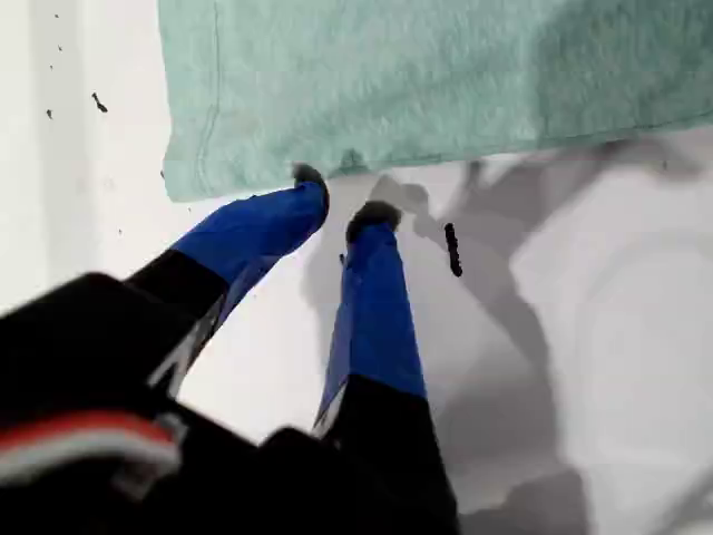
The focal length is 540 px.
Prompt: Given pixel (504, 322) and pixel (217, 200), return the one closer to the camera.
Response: pixel (504, 322)

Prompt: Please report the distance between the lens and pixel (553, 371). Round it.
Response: 0.16 m

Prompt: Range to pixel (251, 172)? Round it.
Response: 0.19 m

